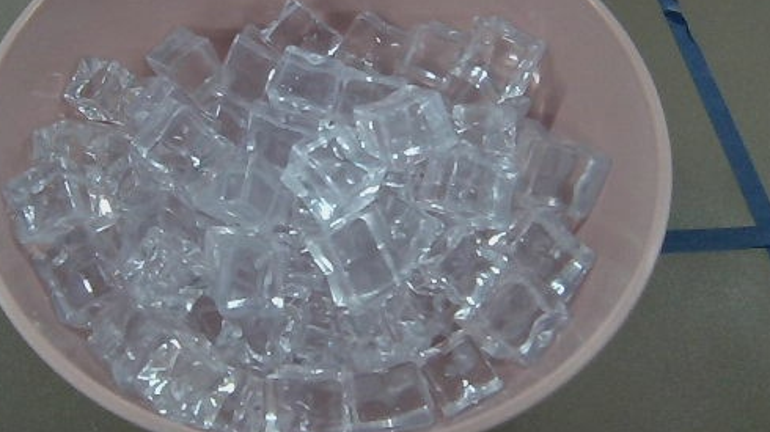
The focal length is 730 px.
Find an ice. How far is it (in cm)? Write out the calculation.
Pixel: (183, 57)
Endpoints: (168, 76), (206, 38)
Apparent span = sqrt((206 - 168)^2 + (76 - 38)^2) = 54 px
Actual span ≈ 2.1 cm
Distance = focal length * actual span / apparent span = 730 * 2.1 / 54 = 28.4 cm
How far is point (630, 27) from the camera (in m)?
0.363
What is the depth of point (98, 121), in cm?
25.0
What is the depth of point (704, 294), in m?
0.287
